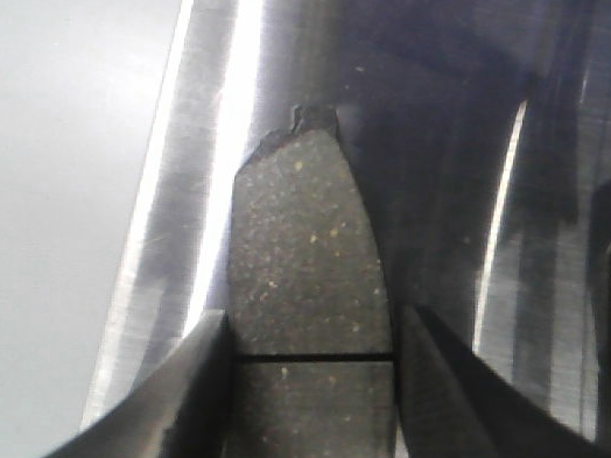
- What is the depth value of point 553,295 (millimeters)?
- ~133 millimeters
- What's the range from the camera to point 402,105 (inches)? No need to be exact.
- ~5 inches
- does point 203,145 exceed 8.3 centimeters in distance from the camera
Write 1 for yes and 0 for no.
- 1
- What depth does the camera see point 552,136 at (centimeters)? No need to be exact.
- ~14 centimeters
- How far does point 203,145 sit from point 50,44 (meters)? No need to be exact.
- ~0.91 meters
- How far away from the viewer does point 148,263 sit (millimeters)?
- ~137 millimeters
